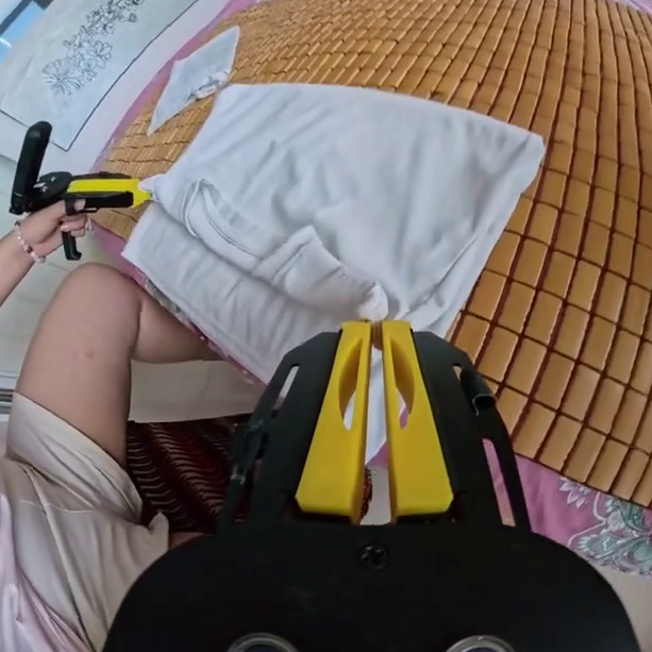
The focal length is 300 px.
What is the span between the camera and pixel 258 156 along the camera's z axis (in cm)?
40.2

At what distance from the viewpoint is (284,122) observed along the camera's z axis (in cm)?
40.2

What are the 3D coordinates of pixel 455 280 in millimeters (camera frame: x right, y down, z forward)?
(116, -42, 249)

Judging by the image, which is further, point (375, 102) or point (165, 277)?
point (165, 277)

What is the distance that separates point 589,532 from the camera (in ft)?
0.58

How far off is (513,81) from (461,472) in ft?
1.62

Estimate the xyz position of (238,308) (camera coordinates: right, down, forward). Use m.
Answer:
(-0.109, -0.021, 0.366)

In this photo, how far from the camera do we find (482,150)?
266 millimetres

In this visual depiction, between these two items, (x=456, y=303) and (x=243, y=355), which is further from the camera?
(x=243, y=355)

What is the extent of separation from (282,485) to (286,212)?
341 millimetres

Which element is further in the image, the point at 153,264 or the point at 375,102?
the point at 153,264

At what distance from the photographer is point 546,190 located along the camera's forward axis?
9.54 inches

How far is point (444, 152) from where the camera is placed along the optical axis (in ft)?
0.94

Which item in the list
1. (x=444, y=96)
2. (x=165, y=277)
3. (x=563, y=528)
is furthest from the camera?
(x=165, y=277)

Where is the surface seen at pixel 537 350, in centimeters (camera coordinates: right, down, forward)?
(19.0, 2.3, 22.5)

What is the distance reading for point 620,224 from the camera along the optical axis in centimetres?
20.0

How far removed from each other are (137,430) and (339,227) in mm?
539

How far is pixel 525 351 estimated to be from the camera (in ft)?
0.75

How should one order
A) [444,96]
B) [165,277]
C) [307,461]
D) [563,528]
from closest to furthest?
[307,461], [563,528], [444,96], [165,277]

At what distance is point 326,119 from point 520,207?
0.957 ft

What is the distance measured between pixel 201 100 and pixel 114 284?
0.47 metres

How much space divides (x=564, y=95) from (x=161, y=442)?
2.895 ft

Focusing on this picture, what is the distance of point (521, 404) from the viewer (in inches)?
8.75
